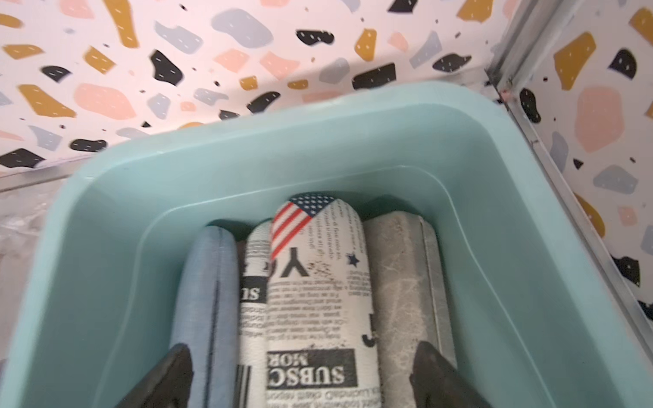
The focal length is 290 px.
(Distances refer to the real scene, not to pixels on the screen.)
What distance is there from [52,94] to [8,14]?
8.6 cm

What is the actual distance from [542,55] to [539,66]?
0.018m

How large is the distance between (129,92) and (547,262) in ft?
1.291

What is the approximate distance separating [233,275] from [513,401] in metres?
0.155

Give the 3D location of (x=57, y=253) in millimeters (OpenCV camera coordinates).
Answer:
(-124, 21, 123)

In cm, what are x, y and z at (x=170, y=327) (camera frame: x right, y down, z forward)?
(-10.5, 7.6, 18.7)

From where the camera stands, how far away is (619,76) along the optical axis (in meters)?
0.286

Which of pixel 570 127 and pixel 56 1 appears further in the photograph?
pixel 570 127

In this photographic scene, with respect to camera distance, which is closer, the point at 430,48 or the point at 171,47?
the point at 171,47

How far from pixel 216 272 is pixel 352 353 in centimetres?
9.0

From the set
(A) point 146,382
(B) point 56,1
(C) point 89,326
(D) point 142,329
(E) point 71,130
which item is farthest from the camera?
(E) point 71,130

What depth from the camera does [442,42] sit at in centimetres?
33.5

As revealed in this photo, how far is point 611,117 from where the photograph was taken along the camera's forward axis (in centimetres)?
30.1

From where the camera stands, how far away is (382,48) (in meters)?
0.328

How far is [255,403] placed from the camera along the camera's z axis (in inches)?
6.27

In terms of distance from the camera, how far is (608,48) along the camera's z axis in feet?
0.943

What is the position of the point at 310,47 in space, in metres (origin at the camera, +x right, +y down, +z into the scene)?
(-0.019, -0.159, 0.310)

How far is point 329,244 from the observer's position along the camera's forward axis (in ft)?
0.559

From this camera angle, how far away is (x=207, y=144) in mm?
141

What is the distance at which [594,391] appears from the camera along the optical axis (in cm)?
10.6

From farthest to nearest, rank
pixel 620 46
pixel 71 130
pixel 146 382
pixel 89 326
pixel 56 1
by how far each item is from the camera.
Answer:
pixel 71 130 > pixel 620 46 > pixel 56 1 > pixel 89 326 > pixel 146 382

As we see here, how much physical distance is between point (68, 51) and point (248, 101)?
18.4 centimetres

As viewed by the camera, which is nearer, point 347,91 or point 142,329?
point 142,329
